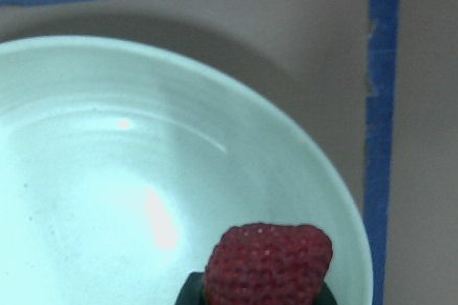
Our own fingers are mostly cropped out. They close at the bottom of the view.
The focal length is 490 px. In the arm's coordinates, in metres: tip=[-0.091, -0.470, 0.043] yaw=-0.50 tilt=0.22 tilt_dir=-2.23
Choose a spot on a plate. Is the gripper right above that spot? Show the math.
Plate: pixel (60, 175)
Where the gripper would land: (253, 302)
Gap right in the picture ~ -0.073 m
Gap up in the picture ~ 0.027 m
Picture right, in the arm's axes = (cos(yaw), sin(yaw)) = (cos(-0.50), sin(-0.50)) = (0.878, -0.479)
Picture up, in the arm's axes = (-sin(yaw), cos(yaw)) = (0.479, 0.878)
Move = gap right * picture right + gap up * picture up = -0.073 * (0.878, -0.479) + 0.027 * (0.479, 0.878) = (-0.051, 0.059) m
Target = tip + move = (-0.091, -0.470) + (-0.051, 0.059) = (-0.142, -0.411) m
Distance to move = sqrt((-0.051)**2 + 0.059**2) = 0.078 m
Lined up (within 0.02 m)? 0.078 >= 0.02, so no
